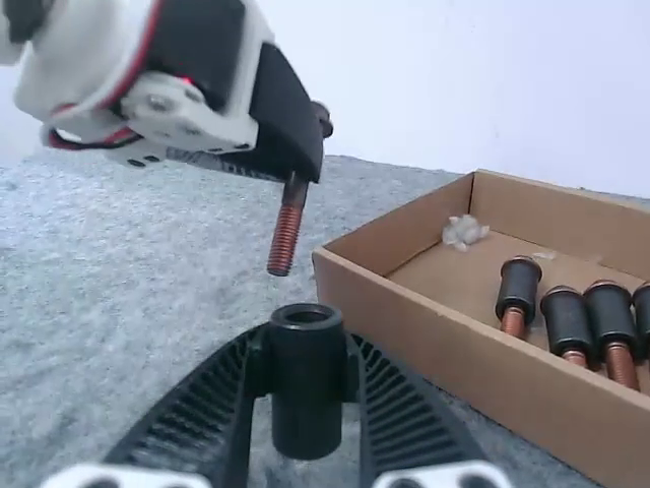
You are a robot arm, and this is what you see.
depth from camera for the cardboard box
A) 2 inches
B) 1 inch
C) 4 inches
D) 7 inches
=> D) 7 inches
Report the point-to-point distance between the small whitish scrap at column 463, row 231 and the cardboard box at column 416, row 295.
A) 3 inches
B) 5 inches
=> B) 5 inches
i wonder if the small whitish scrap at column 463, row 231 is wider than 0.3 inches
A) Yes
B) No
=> A) Yes
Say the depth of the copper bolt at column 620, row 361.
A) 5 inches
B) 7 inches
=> B) 7 inches
